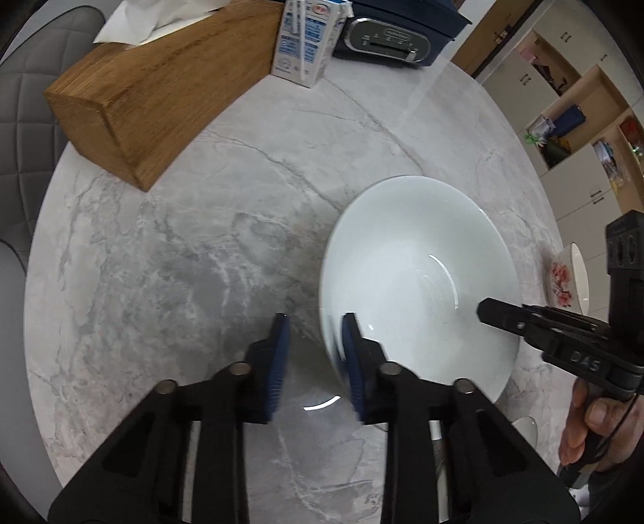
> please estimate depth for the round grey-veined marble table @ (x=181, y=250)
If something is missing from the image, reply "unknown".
17.1cm
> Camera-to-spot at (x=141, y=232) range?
16.6cm
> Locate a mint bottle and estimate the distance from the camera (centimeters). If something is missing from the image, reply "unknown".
unknown
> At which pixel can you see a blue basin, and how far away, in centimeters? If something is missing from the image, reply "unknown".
unknown
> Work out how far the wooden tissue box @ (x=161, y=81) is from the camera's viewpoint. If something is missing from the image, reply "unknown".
11.5cm
